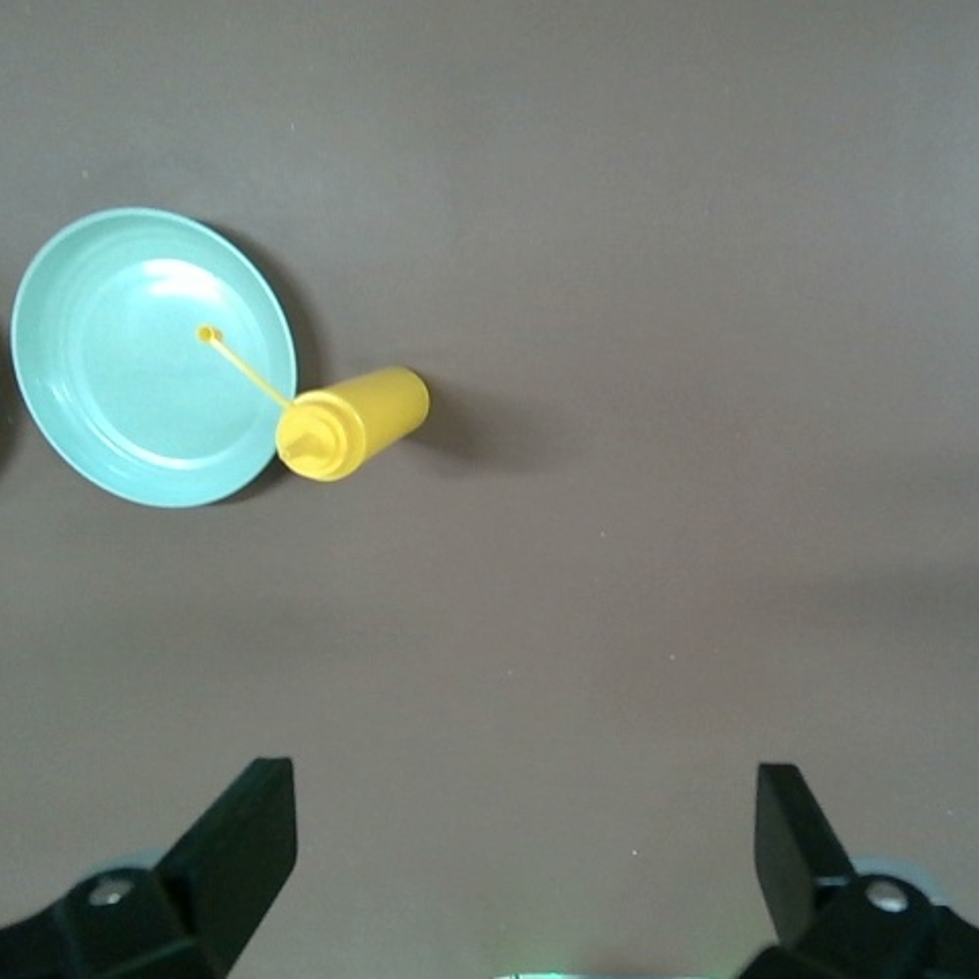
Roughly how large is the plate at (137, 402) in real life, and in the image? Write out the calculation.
Physical span: about 19.9 cm
Opposite edges: (44, 247), (263, 466)
Span in pixels = sqrt((263 - 44)^2 + (466 - 247)^2) = 310 px
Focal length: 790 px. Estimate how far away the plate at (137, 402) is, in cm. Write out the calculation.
Depth = focal length * physical span / span in pixels = 790 * 19.9 / 310 = 50.7 cm
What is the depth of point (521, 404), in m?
0.538
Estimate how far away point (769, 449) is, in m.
0.532
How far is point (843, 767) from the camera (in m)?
0.587
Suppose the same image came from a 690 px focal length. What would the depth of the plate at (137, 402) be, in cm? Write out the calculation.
Depth = focal length * physical span / span in pixels = 690 * 19.9 / 310 = 44.3 cm
